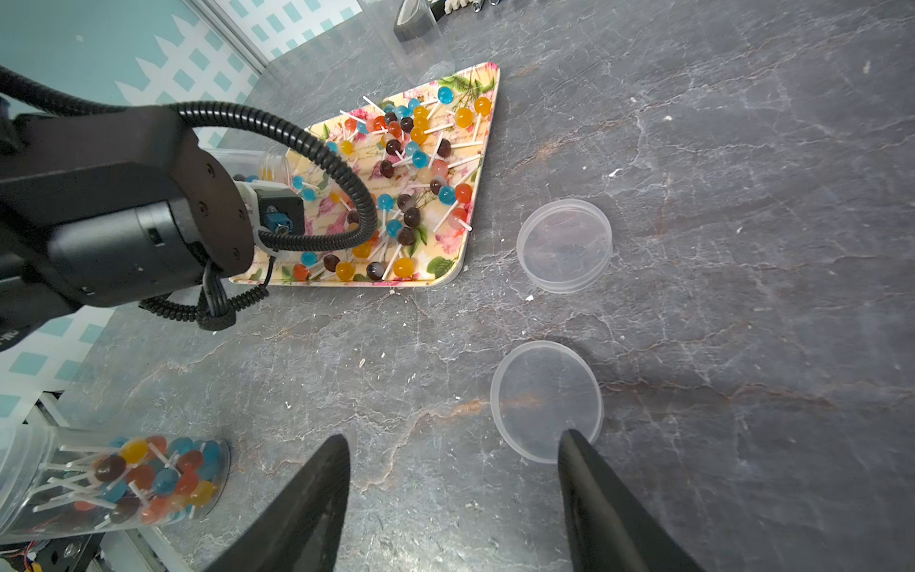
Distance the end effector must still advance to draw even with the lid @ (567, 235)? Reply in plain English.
The forward distance from the fingertips along the gripper's pointing direction to the lid @ (567, 235) is 0.127m.
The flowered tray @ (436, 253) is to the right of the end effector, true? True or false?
false
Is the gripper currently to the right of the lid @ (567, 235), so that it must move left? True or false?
false
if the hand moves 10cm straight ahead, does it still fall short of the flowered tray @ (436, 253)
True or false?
true
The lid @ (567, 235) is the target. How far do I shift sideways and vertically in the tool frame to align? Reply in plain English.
The in-plane displacement from the gripper axis to the lid @ (567, 235) amounts to 0.071m to the right and 0.021m up.
